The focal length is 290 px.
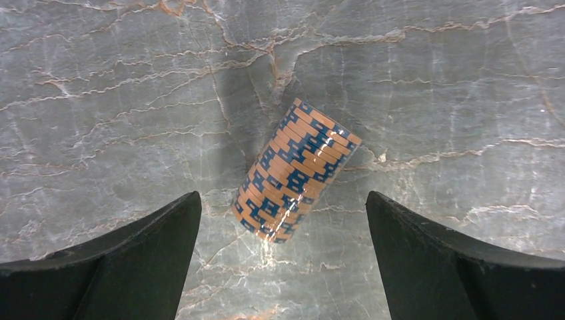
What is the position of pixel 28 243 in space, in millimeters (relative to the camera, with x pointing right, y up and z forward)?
(-190, -61, 210)

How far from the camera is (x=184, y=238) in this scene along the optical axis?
0.12 metres

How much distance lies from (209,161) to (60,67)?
10.7 centimetres

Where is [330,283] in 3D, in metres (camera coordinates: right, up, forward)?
(0.029, -0.083, 0.193)

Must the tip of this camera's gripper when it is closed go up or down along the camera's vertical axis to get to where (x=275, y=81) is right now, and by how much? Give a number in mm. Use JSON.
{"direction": "up", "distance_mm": 64}

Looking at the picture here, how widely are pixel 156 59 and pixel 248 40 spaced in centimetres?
5.6

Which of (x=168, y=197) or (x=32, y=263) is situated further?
(x=168, y=197)

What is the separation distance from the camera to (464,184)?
16.8cm

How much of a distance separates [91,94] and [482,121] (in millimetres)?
231

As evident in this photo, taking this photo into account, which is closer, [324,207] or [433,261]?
[433,261]

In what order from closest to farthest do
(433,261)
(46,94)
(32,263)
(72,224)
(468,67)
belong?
(32,263)
(433,261)
(468,67)
(46,94)
(72,224)

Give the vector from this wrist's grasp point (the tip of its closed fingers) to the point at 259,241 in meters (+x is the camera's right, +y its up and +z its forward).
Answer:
(-0.016, -0.034, 0.041)

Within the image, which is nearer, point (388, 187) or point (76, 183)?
point (388, 187)

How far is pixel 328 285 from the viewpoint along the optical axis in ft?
0.64

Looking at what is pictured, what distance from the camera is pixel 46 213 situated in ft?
0.66

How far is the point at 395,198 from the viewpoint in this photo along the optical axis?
174 mm

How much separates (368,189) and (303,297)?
3.52 inches

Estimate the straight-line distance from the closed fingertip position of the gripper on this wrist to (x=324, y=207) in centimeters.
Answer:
4.1

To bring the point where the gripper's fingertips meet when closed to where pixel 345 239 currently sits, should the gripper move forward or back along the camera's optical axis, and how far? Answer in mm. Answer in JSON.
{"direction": "forward", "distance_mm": 35}

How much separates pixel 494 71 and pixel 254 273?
0.19 m

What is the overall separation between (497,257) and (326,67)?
4.81 inches

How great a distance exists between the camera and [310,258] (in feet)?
0.62

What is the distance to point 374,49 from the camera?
15.5 centimetres

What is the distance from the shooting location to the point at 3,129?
0.619ft

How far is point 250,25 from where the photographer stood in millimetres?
158

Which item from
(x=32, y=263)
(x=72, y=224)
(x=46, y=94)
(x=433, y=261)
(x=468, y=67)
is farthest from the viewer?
(x=72, y=224)

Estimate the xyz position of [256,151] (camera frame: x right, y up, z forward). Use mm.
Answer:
(-18, 6, 176)
